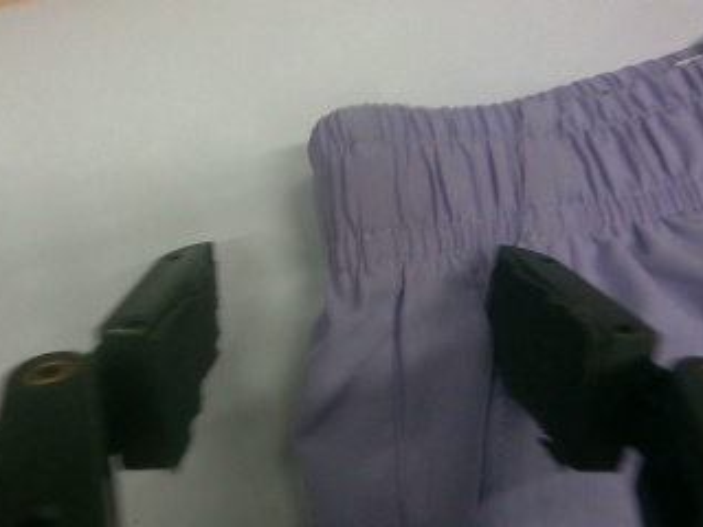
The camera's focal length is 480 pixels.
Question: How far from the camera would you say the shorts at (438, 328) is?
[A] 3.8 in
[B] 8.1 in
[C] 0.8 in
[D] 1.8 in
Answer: [A] 3.8 in

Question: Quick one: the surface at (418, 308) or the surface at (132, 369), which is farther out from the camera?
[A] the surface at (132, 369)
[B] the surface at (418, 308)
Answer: [B] the surface at (418, 308)

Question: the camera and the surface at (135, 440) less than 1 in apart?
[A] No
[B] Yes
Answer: [A] No

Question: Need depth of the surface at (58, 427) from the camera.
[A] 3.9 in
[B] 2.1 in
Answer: [B] 2.1 in

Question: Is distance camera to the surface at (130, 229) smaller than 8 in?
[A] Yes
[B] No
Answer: [A] Yes

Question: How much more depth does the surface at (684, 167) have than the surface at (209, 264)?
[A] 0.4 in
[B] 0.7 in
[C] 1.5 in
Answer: [C] 1.5 in

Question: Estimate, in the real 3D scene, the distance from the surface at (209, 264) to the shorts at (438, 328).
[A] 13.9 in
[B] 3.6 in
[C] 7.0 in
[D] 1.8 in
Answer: [D] 1.8 in

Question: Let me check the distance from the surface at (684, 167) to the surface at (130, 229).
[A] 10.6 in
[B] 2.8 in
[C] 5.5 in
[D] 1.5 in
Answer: [C] 5.5 in

